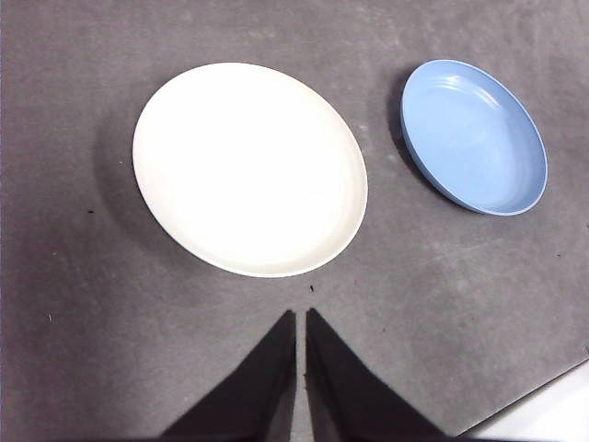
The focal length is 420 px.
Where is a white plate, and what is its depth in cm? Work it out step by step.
Pixel: (249, 168)
Endpoints: (137, 122), (363, 219)
Size in the image = √((363 - 137)² + (219 - 122)²) = 246 px
Physical size ≈ 20.2 cm
Depth = focal length · physical size / size in the image = 420 · 20.2 / 246 = 34.5 cm
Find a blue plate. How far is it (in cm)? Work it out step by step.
Pixel: (475, 137)
Endpoints: (409, 76), (535, 202)
Size in the image = √((535 - 409)² + (202 - 76)²) = 178 px
Physical size ≈ 19.7 cm
Depth = focal length · physical size / size in the image = 420 · 19.7 / 178 = 46.5 cm
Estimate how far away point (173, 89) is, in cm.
35.0
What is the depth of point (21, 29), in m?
0.345
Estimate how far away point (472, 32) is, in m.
0.590
